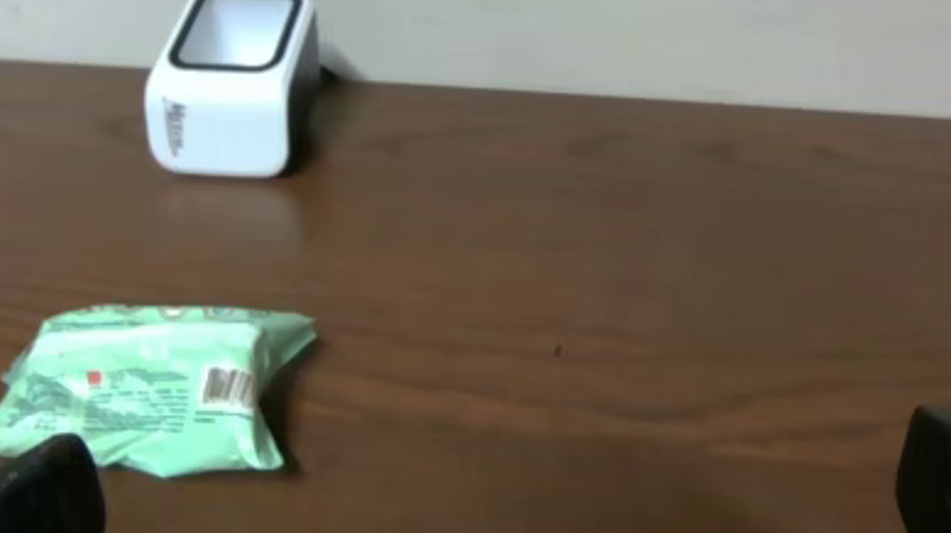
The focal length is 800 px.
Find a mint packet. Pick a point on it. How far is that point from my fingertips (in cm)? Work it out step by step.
Where the fingertips would meet: at (480, 496), depth ≈ 9.5 cm
Mint packet: at (138, 377), depth ≈ 30.0 cm
Forward = object depth - fingertip depth = 30.0 - 9.5 = 20.5 cm
Right of the fingertips ≈ -13.0 cm
Down from the fingertips ≈ 3.1 cm
Distance = √(forward² + right² + down²) = √(20.5² + (-13.0)² + 3.1²) = 24.5 cm
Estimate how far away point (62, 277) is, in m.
0.41
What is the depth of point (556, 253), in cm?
43.5
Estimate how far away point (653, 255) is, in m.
0.44
